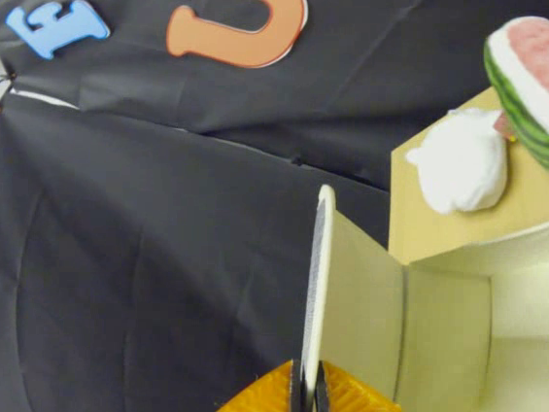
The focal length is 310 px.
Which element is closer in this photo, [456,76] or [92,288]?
[456,76]

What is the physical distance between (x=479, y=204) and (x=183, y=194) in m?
0.779

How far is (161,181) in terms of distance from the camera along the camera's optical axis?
91.6 centimetres

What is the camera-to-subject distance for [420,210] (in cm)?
57.9

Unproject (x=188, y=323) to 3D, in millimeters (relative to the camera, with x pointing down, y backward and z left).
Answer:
(373, -810, 256)

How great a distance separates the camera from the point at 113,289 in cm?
80.9

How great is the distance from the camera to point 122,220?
2.866 ft

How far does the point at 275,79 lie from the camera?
2.313 ft

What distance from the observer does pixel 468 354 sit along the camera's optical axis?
0.255 m

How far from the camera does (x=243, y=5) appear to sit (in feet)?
1.697

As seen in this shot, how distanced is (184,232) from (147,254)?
0.134 meters

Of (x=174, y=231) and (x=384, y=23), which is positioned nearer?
(x=384, y=23)

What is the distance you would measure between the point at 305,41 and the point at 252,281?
2.355 ft

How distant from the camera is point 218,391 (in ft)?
2.471

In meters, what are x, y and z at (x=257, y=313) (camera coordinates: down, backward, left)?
(0.346, -0.840, 0.056)

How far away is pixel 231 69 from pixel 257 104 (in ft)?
0.464

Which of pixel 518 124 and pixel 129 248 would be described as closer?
pixel 518 124
